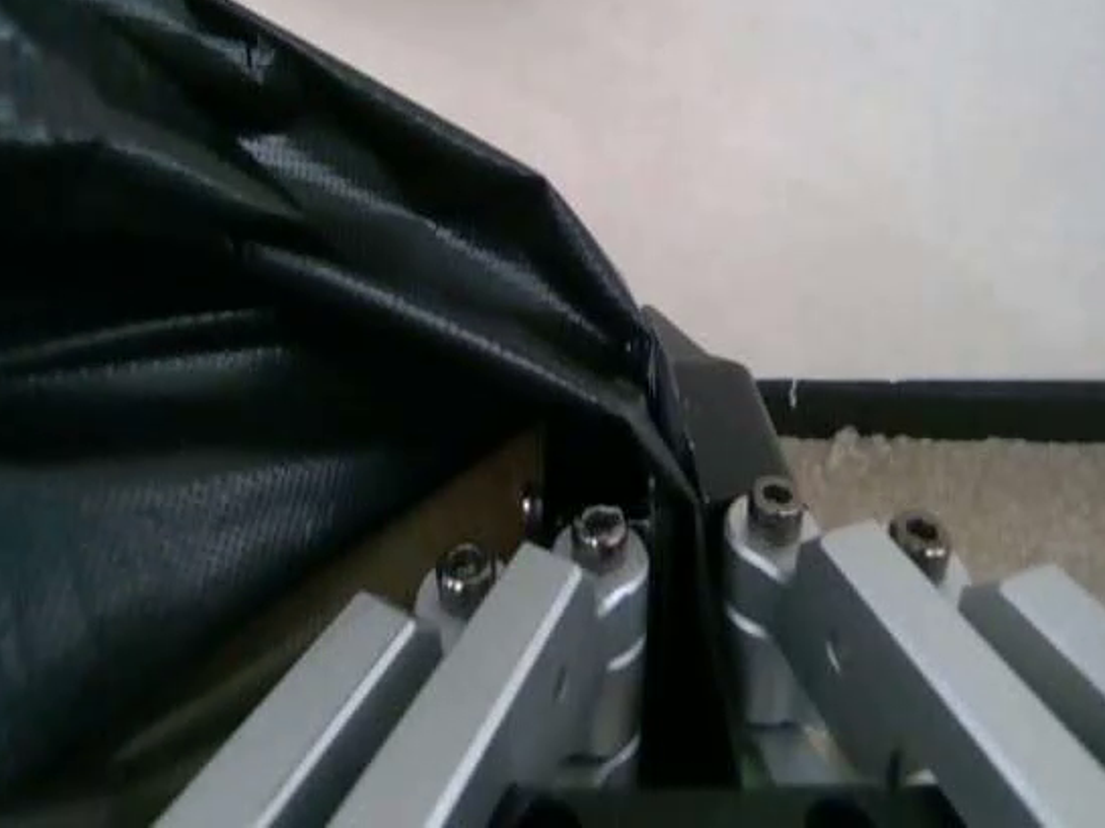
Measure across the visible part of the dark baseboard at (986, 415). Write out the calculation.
Physical span ≈ 4.3 cm
Edge pixels: (986, 381), (986, 436)
Span in pixels = 436 - 381 = 55 px
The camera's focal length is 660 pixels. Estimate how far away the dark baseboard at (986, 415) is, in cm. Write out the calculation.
Distance = focal length × physical span / span in pixels = 660 × 4.3 / 55 = 51.6 cm
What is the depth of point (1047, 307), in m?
0.45
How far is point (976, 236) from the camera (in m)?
0.43
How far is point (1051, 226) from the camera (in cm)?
41.3
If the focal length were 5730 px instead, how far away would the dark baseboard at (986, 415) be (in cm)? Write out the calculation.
Distance = focal length × physical span / span in pixels = 5730 × 4.3 / 55 = 448.0 cm
